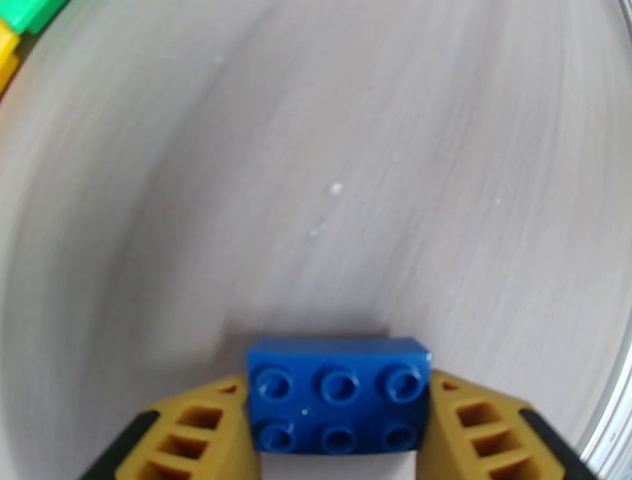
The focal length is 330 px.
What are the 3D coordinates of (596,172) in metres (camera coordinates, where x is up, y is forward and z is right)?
(0.028, 0.119, 0.131)

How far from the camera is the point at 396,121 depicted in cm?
11.3

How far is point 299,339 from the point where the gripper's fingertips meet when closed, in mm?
20

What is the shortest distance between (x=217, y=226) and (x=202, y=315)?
3.0 centimetres

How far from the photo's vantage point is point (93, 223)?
0.10m

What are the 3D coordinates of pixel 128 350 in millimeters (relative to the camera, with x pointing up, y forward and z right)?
(-45, 98, -76)

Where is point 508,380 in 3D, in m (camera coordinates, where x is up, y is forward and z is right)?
(-0.060, 0.105, 0.070)

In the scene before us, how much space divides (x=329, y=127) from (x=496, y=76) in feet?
0.26

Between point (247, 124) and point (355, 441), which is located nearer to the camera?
point (355, 441)

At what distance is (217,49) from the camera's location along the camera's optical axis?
113 millimetres

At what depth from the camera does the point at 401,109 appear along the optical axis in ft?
0.37

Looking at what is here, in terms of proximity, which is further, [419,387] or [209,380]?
[209,380]

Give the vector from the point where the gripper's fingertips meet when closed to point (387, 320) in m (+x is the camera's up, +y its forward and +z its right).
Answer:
(0.018, 0.015, 0.016)

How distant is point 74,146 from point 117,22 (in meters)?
0.07

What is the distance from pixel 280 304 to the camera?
10.4cm

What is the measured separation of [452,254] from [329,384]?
0.06m

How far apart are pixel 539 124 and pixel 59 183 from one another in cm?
21.4

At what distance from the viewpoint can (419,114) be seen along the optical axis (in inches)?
4.50

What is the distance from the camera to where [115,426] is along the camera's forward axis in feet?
0.30

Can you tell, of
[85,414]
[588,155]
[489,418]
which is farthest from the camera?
[588,155]

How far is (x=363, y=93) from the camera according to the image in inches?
4.48

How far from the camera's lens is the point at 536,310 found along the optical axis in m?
0.11

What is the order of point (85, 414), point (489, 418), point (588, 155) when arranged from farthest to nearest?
1. point (588, 155)
2. point (85, 414)
3. point (489, 418)

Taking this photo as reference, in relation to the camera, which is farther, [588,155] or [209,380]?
[588,155]

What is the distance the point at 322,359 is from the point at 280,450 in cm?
2.8

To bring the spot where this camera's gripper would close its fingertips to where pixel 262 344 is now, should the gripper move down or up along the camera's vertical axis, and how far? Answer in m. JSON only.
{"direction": "up", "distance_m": 0.017}

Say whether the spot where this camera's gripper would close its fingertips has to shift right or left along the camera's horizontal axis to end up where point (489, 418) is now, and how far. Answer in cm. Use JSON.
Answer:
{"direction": "right", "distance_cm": 3.7}
